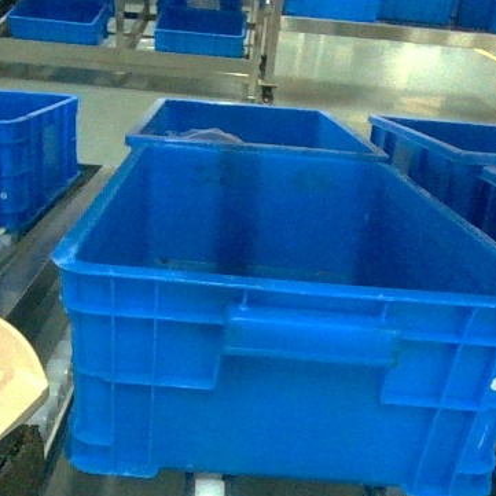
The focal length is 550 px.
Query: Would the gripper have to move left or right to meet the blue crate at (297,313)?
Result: right
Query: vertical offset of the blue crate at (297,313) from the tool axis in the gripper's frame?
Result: down 4.1 inches
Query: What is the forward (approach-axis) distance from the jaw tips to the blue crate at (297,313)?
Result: 8.2 inches
